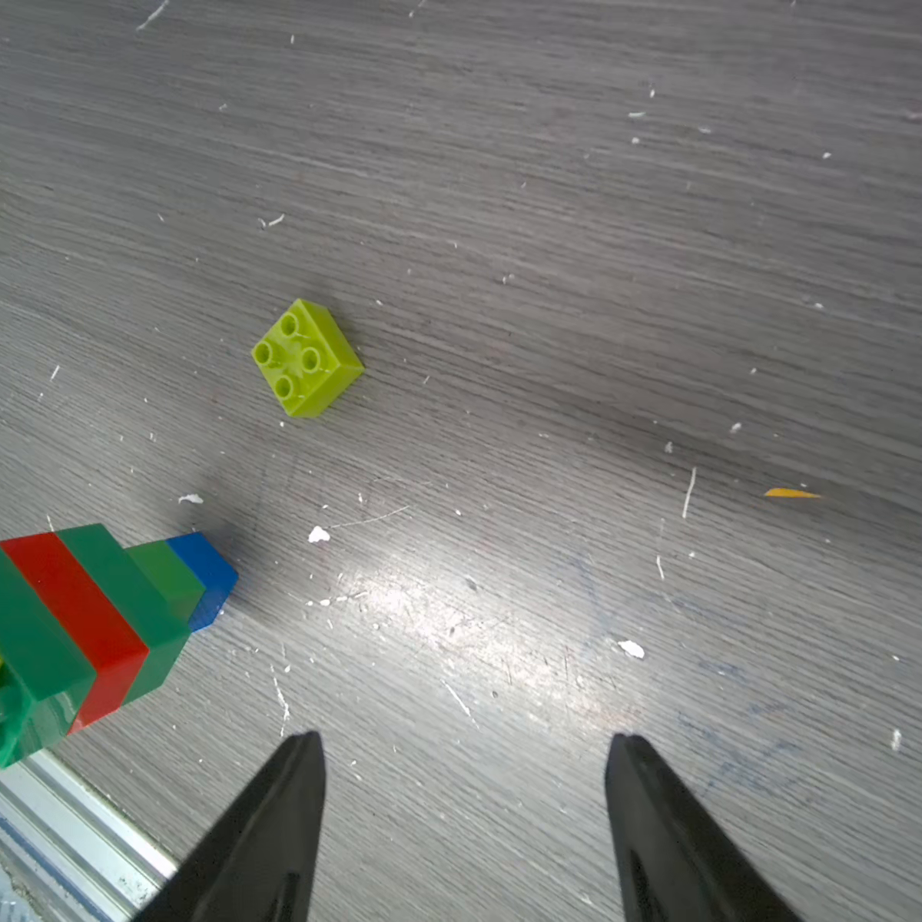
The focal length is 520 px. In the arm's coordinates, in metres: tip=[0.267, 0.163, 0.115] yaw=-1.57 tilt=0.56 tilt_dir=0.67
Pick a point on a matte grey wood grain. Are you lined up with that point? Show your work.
Matte grey wood grain: pixel (72, 216)
Where the gripper would land: (582, 601)
Error right in the image ≈ -0.277 m
Error up in the image ≈ 0.168 m
Image right, in the arm's axes = (cos(yaw), sin(yaw)) = (cos(-1.57), sin(-1.57)) = (0.001, -1.000)
Image up, in the arm's axes = (-sin(yaw), cos(yaw)) = (1.000, 0.001)
Move = error right · image right + error up · image up = -0.277 · (0.001, -1.000) + 0.168 · (1.000, 0.001) = (0.168, 0.277) m
New position = tip + move = (0.267, 0.163) + (0.168, 0.277) = (0.435, 0.440) m
Distance to move = √(0.168² + 0.277²) = 0.324 m
Lined up (within 0.02 m)? 0.324 ≥ 0.02, so no
